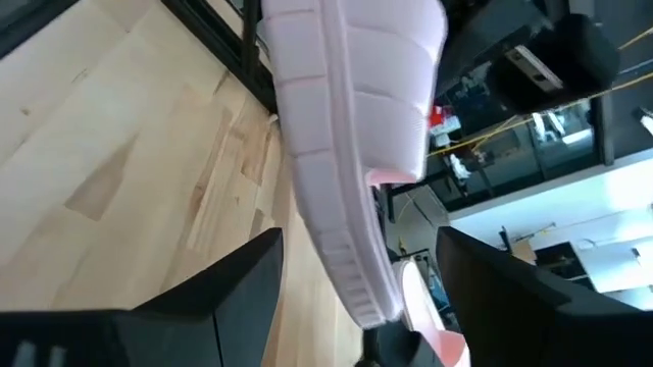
Right now, the slanted pink slide near (357, 47) is 6.5 centimeters from the gripper tips.
